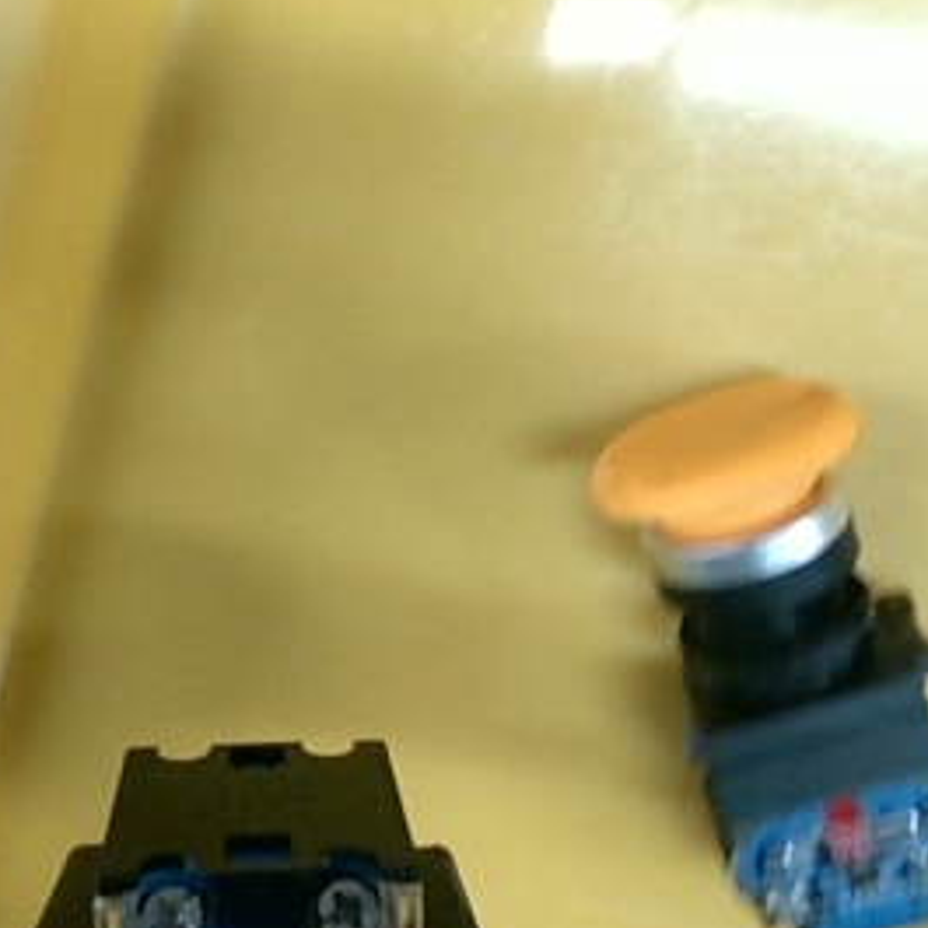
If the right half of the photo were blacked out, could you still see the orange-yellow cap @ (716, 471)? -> No
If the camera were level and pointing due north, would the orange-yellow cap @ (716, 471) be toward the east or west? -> East
